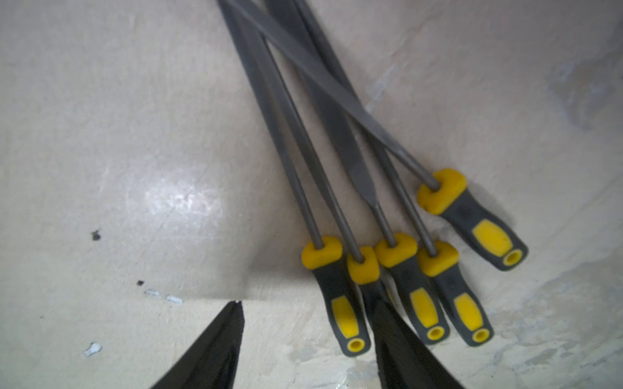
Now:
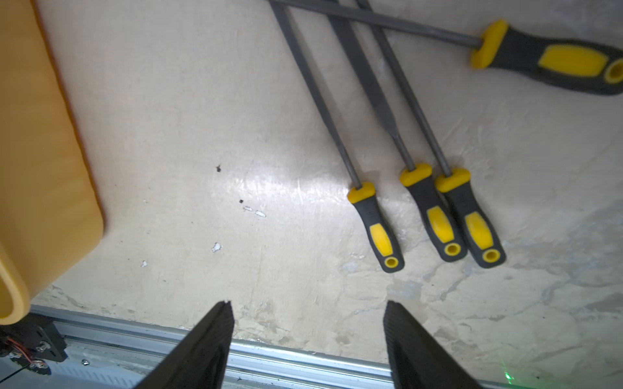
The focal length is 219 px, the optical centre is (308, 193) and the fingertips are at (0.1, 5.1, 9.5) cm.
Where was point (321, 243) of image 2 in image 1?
[267, 330]
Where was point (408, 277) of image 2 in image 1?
[373, 356]
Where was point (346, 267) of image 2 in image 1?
[299, 354]
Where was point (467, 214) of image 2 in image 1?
[455, 296]
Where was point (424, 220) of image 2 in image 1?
[405, 302]
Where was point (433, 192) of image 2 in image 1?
[417, 272]
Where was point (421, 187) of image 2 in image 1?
[404, 267]
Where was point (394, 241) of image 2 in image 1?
[362, 318]
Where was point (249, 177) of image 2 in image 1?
[155, 248]
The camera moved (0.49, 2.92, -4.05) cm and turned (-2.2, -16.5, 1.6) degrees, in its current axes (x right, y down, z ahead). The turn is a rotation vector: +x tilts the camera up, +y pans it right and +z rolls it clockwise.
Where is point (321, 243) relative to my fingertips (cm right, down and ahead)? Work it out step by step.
In image 1: (267, 330)
Lens distortion: small
Corrected for the turn = (267, 330) rotated by (2.2, 16.5, -1.6) degrees = (334, 318)
Shift in y = 318 - 243 = 75 px
Pixels from centre = 318 - 193 = 125 px
Depth = (focal length × move down - pixels from centre × move ahead) / shift = (219 × 2.92 - 125 × (-4.05)) / 75 = (639.48 - (-506.25)) / 75 = 1145.73 / 75 = 15.3 cm
Right of the camera ≈ 0.9 cm
Down from the camera ≈ 3.2 cm
From the fingertips = (right, down, depth) - fingertips = (0.9, 3.2, 15.3) - (0.1, 5.1, 9.5) = (0.8, -1.9, 5.8) cm
Is that point where the fingertips would close? no
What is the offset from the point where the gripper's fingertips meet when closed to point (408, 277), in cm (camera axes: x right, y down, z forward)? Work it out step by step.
In image 1: (373, 356)
Lens distortion: small
Corrected for the turn = (373, 356) rotated by (2.2, 16.5, -1.6) degrees = (452, 362)
Shift in y = 362 - 277 = 85 px
Pixels from centre = 362 - 193 = 169 px
Depth = (focal length × move down - pixels from centre × move ahead) / shift = (219 × 2.92 - 169 × (-4.05)) / 85 = (639.48 - (-684.45)) / 85 = 1323.93 / 85 = 15.6 cm
Right of the camera ≈ 7.1 cm
Down from the camera ≈ 5.6 cm
From the fingertips = (right, down, depth) - fingertips = (7.1, 5.6, 15.6) - (0.1, 5.1, 9.5) = (7.0, 0.5, 6.1) cm
Is that point where the fingertips would close? no
